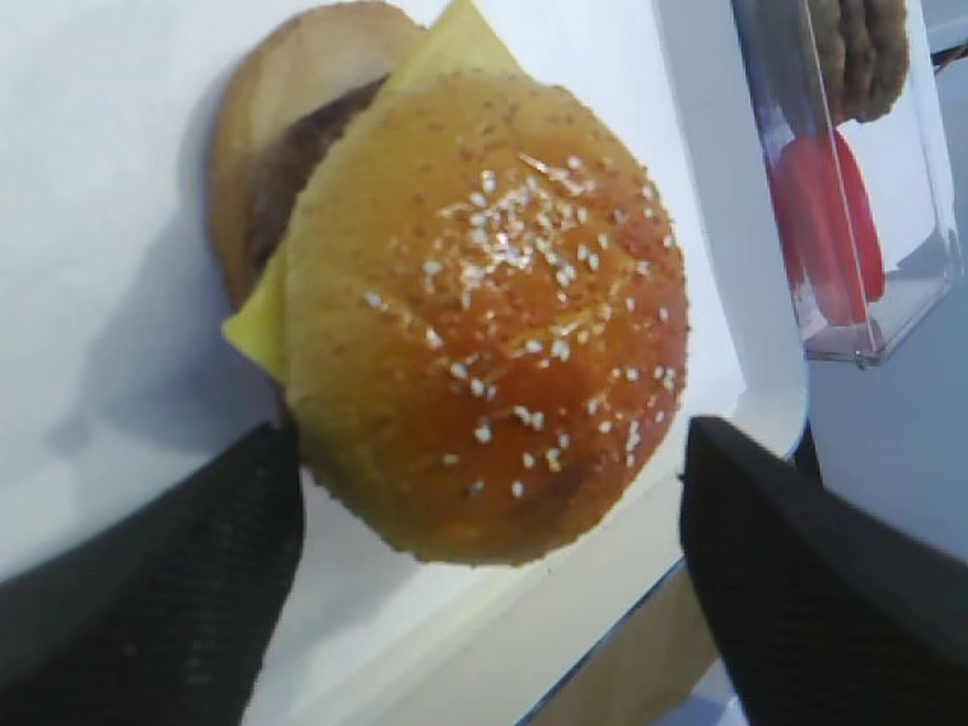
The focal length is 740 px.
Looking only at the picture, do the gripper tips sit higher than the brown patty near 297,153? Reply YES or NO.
NO.
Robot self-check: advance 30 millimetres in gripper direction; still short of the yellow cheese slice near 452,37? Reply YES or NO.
YES.
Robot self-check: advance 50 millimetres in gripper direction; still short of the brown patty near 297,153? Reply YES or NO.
NO.
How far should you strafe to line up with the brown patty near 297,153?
Left: 3.4 centimetres.
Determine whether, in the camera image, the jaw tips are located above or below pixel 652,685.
Above.
